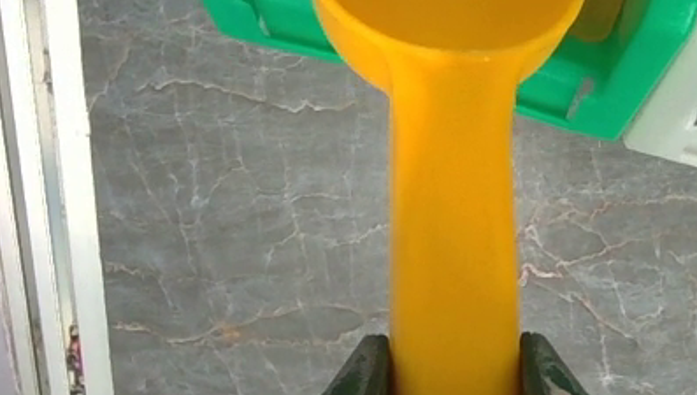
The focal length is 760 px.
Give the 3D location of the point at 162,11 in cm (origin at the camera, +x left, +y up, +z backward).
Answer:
(6.0, 6.1, -27.0)

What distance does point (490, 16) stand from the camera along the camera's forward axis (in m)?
0.131

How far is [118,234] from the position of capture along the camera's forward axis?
30.9 centimetres

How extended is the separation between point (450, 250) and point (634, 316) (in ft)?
0.538

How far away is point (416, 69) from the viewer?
0.424 ft

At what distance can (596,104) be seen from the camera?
0.614ft

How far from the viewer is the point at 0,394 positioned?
0.414m

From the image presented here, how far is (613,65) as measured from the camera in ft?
0.580

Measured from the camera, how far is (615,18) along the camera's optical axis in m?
0.181

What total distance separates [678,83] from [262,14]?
0.103 m

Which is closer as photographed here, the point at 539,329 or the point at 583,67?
the point at 583,67

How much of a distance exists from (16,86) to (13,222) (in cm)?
6.8

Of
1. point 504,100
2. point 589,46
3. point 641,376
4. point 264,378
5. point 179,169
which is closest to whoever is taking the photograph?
point 504,100

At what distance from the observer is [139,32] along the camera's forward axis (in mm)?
275

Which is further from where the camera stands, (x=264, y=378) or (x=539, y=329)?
(x=264, y=378)

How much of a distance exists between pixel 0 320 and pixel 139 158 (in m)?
0.165

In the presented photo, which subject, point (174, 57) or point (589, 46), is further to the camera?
point (174, 57)

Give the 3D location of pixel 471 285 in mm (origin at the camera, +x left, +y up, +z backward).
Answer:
(-20, -14, -122)

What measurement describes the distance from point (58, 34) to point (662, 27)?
226mm

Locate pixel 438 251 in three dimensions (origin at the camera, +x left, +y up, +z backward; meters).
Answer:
(-0.015, -0.009, -0.123)

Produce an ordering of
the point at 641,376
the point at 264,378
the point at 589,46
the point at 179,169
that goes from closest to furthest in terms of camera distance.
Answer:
1. the point at 589,46
2. the point at 641,376
3. the point at 179,169
4. the point at 264,378

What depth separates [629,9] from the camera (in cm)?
17.2

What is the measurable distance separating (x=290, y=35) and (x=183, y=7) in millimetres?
79
